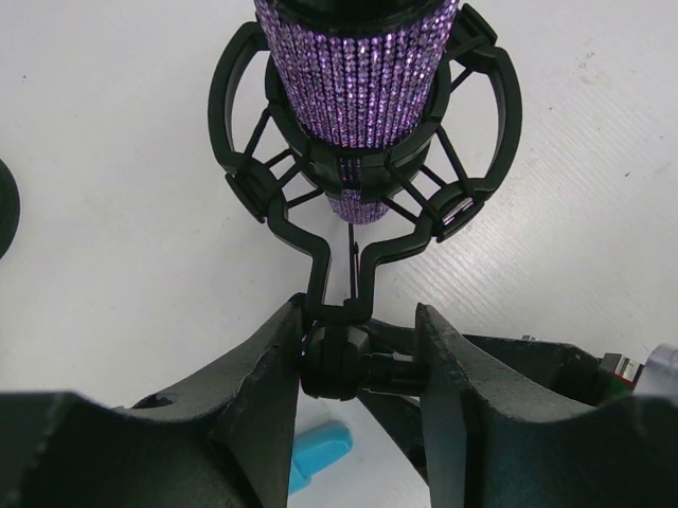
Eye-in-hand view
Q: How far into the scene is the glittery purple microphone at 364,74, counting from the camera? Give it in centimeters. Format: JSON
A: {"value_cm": 8.5}
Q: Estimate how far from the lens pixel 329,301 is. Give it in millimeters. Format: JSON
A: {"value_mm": 318}
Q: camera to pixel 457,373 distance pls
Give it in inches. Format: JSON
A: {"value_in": 3.4}
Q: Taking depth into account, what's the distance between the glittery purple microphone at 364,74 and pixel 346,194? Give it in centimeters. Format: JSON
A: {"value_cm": 6.3}
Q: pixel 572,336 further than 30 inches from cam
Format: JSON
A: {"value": false}
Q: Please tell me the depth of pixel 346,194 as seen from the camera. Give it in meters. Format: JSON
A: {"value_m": 0.146}
